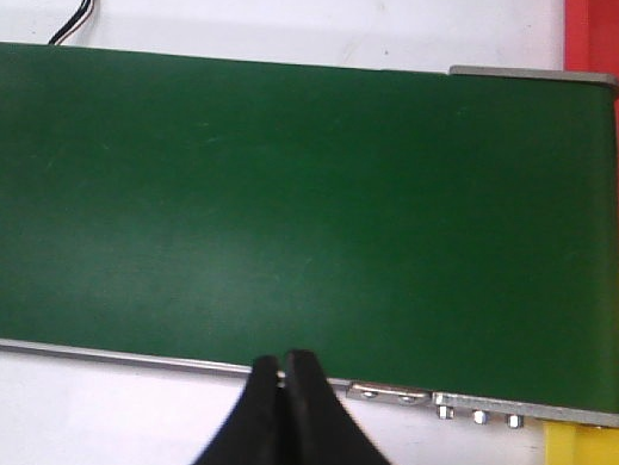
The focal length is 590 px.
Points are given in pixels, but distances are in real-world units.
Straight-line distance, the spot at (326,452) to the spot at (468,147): twenty-two centimetres.
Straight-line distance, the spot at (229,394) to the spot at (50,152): fifteen centimetres.
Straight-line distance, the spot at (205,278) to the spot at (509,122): sixteen centimetres.
